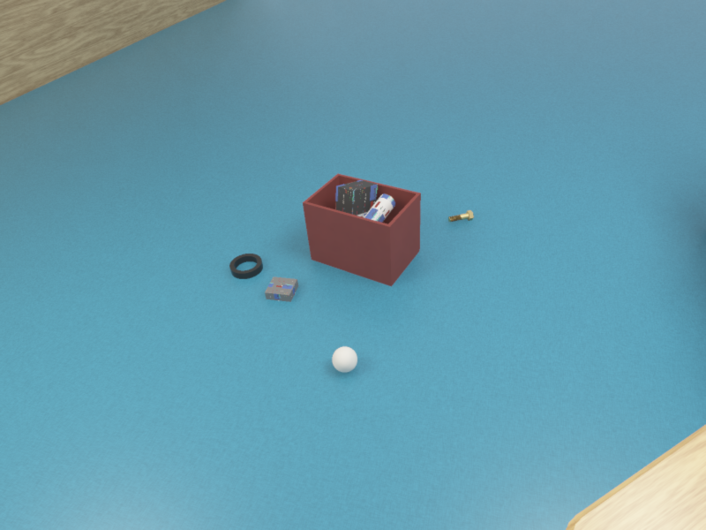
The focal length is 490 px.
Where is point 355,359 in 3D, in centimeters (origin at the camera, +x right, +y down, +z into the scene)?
(0.6, 23.7, 123.7)

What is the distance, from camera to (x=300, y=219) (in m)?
1.84

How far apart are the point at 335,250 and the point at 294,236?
26.3 centimetres

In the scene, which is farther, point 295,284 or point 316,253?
point 316,253

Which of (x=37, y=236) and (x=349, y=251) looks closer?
(x=349, y=251)

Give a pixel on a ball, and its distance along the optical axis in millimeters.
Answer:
(344, 359), 1223 millimeters

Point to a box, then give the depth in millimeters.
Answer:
(281,289), 1490 millimeters

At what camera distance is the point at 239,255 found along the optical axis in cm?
164.5

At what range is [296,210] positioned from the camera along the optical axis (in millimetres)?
1886

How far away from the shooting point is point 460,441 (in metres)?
1.09

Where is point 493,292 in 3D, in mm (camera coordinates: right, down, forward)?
(414, 82, 1455)

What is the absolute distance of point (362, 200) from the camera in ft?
4.95

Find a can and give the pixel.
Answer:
(381,208)

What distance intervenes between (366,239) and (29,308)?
1.08 meters

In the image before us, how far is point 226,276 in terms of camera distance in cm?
160.1

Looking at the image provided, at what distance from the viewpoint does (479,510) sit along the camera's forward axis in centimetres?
97.3

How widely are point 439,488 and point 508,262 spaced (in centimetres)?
78.2

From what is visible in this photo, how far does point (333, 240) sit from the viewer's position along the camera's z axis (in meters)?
1.53

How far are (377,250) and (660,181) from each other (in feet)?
3.93

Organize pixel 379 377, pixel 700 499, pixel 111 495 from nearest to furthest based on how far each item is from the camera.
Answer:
pixel 700 499 → pixel 111 495 → pixel 379 377
